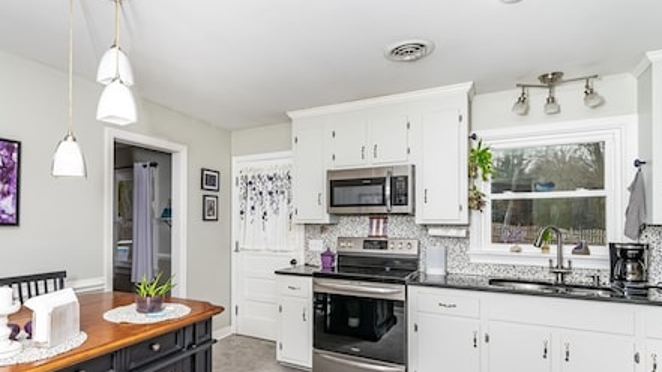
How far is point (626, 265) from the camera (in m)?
2.801
